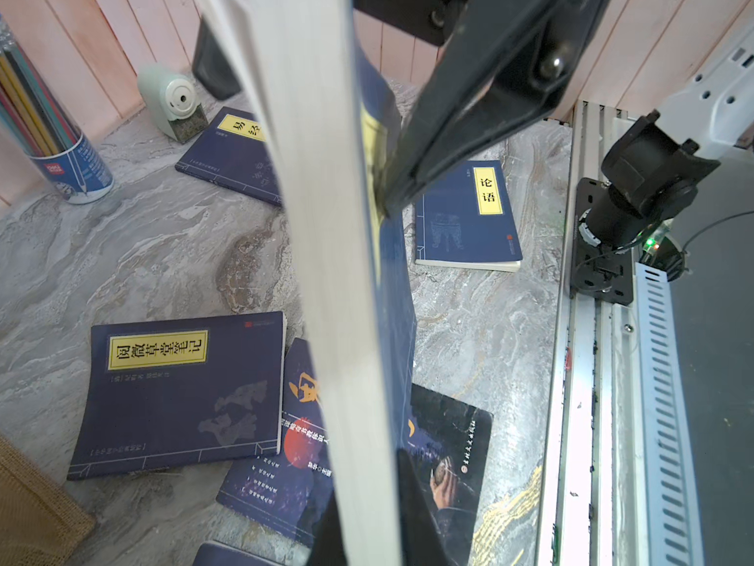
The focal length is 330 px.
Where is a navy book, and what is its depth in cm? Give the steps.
Location: (185, 380)
Endpoints: (86, 402), (282, 387)
Span in pixels = √((282 - 86)² + (402 - 387)²) = 197 px
Real span ≈ 18.3 cm
Distance = focal length · real span / span in pixels = 330 · 18.3 / 197 = 30.7 cm
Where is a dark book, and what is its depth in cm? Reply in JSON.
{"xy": [228, 159], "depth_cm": 47.9}
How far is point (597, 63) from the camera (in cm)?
56.8
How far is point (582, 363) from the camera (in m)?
0.356
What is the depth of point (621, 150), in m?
0.363
